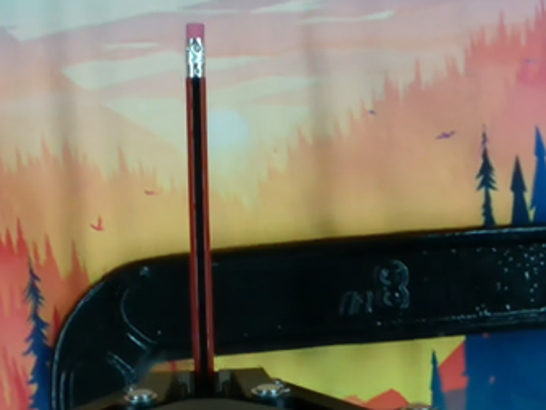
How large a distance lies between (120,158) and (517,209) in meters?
0.18

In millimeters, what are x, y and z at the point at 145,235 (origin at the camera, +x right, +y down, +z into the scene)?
(-58, 14, 327)

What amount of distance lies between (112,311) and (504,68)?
20.6 centimetres

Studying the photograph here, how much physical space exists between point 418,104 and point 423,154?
2.3 centimetres

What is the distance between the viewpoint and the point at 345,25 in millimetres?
331

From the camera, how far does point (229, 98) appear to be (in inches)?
12.91

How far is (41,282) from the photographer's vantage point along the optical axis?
1.057 feet

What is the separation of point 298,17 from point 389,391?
6.85 inches

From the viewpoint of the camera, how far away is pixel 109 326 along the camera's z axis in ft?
1.03

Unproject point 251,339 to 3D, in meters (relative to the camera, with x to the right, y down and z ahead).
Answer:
(-0.009, 0.059, 0.324)

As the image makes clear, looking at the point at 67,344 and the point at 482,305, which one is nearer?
the point at 67,344

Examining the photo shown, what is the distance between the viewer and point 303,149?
0.33m

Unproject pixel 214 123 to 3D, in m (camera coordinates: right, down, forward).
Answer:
(-0.026, -0.037, 0.328)

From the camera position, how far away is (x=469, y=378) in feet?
1.13

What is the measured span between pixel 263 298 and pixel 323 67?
4.22 inches

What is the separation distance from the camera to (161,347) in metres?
0.32

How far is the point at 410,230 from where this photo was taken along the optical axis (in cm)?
33.9

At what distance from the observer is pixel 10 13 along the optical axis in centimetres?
31.4

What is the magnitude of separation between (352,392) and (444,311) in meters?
0.06
